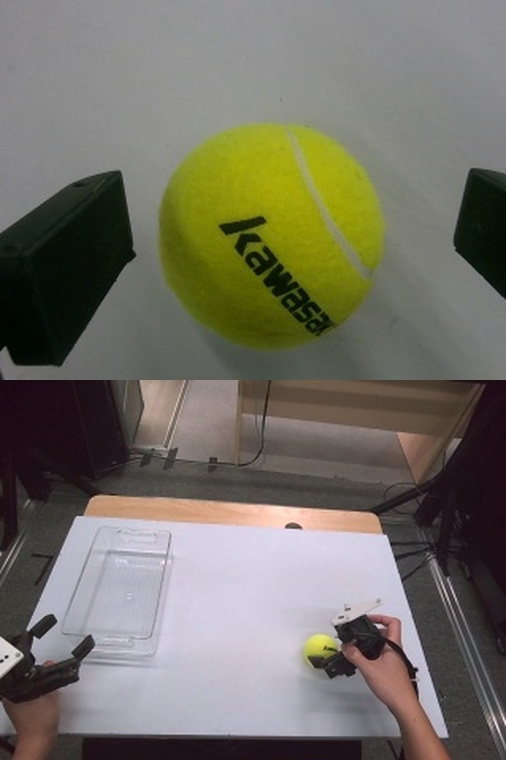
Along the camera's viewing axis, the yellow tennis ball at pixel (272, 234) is 75 millimetres out.
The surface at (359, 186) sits 86 millimetres from the camera.
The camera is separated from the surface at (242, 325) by 81 millimetres.
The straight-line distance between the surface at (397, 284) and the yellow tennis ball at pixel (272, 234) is 80 millimetres.
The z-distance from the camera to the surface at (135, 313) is 138 millimetres.
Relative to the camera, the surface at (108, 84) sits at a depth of 165 millimetres.
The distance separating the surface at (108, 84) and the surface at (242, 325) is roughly 135 millimetres.
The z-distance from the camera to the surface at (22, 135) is 164 millimetres.
